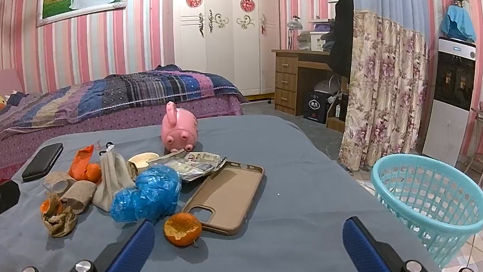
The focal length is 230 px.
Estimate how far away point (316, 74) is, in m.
2.367
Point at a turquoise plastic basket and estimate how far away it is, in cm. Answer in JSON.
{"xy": [434, 198], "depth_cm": 37.1}
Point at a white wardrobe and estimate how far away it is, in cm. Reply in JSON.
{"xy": [225, 8], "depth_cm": 250.2}
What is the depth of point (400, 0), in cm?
94.2
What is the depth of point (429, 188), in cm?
38.2
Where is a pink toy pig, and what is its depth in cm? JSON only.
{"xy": [180, 123], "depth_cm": 41.2}
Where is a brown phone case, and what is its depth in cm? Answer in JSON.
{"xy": [227, 192], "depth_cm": 31.5}
